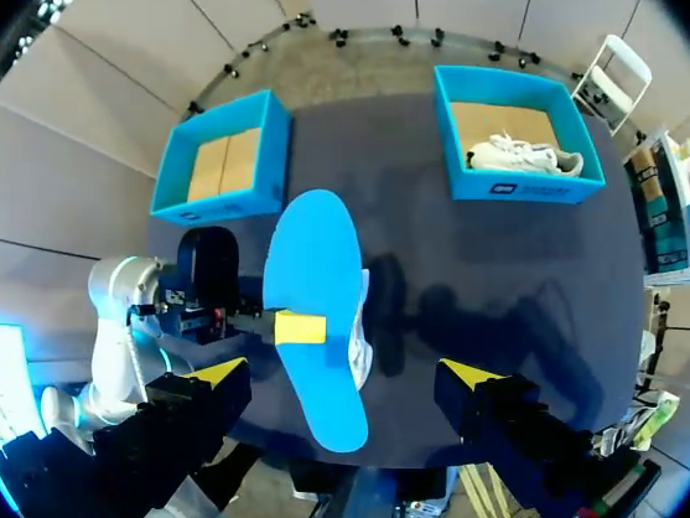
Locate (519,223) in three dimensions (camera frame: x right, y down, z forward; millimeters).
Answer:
(403, -85, 503)

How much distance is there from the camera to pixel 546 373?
43.6 cm

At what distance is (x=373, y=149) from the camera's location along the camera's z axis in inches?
23.88

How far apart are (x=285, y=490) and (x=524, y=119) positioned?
228.4cm

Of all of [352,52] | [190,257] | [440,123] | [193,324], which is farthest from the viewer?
[352,52]

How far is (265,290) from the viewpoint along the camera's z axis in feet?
0.732

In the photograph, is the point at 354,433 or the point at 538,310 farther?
the point at 538,310

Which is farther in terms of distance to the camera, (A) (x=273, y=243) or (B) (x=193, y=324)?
(A) (x=273, y=243)

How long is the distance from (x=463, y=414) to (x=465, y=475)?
1.678 metres

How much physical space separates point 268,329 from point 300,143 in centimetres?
59.5

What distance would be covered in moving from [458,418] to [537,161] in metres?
0.557

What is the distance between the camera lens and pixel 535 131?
0.510 metres

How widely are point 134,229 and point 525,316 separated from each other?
219.7 centimetres

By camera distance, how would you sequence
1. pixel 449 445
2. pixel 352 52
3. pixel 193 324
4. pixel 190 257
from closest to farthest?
pixel 193 324, pixel 190 257, pixel 449 445, pixel 352 52

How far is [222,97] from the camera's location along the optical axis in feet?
6.083

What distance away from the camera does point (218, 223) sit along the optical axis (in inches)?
26.70

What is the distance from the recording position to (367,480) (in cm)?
72.1

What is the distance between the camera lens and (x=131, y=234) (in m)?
1.430

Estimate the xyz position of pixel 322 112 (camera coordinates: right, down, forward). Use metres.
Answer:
(-0.062, -0.418, 0.657)

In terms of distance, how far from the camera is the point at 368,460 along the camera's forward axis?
0.496 metres

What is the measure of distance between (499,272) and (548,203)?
229 millimetres

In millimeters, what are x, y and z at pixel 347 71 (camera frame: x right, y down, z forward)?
(20, -1400, 1581)
